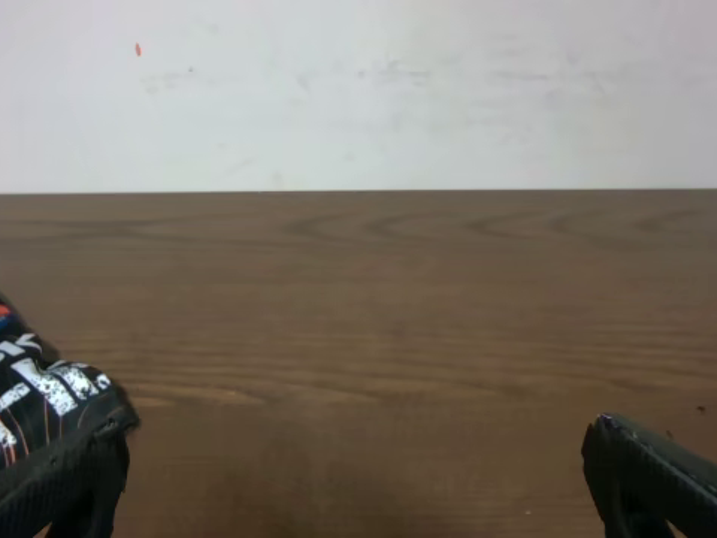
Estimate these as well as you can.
the spot at pixel x=311, y=505 vs the white wall near x=354, y=90 closest: the spot at pixel x=311, y=505
the spot at pixel x=323, y=117 vs the spot at pixel x=610, y=359 closest: the spot at pixel x=610, y=359
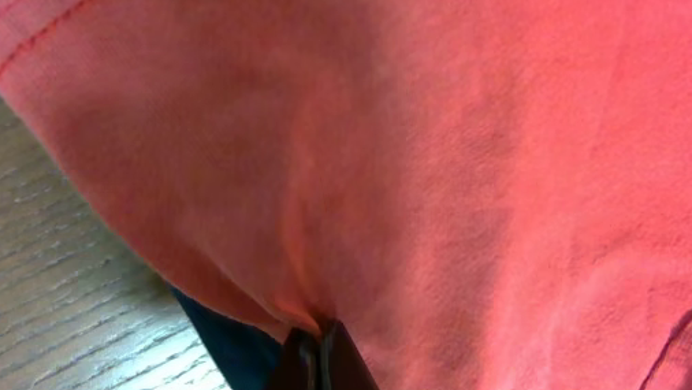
the red tee near x=457, y=156 vs the spot at pixel x=115, y=89 closest: the spot at pixel x=115, y=89
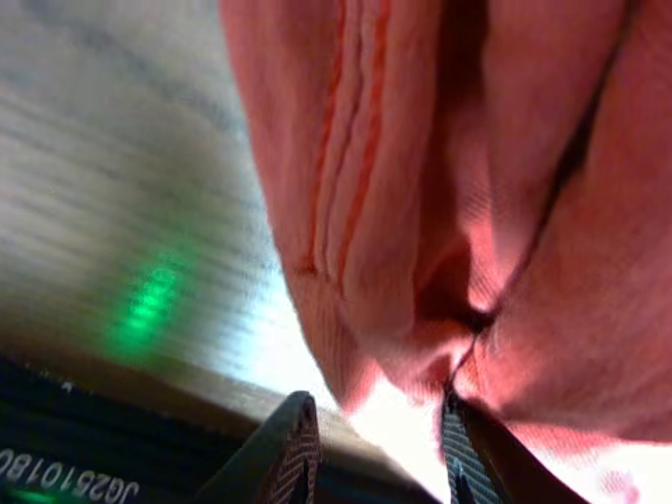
the green glow near x=146, y=303 vs the spot at pixel x=60, y=93 closest: the spot at pixel x=60, y=93
